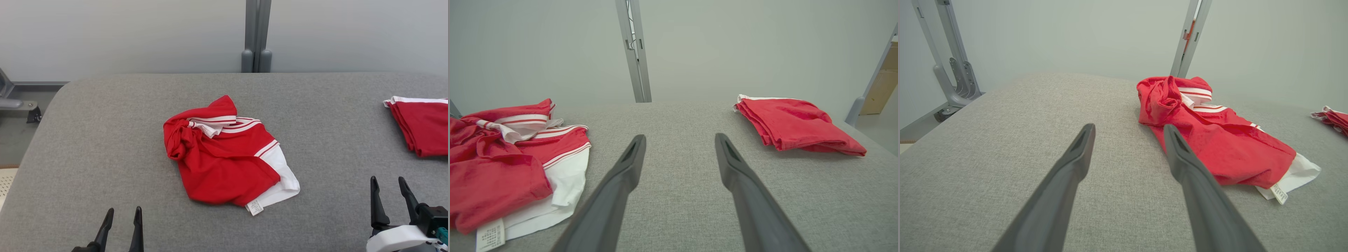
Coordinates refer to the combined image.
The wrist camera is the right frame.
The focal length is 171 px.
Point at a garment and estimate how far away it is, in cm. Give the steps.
Position in the image: (1214, 140)
Endpoints: (1139, 81), (1273, 184)
Size in pixels = √((1273 − 1139)² + (184 − 81)²) = 169 px
Real size ≈ 23.8 cm
Depth = focal length × real size ÷ size in pixels = 171 × 23.8 ÷ 169 = 24.1 cm
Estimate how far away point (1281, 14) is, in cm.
63.7
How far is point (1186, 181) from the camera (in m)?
0.073
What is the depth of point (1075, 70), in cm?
79.8
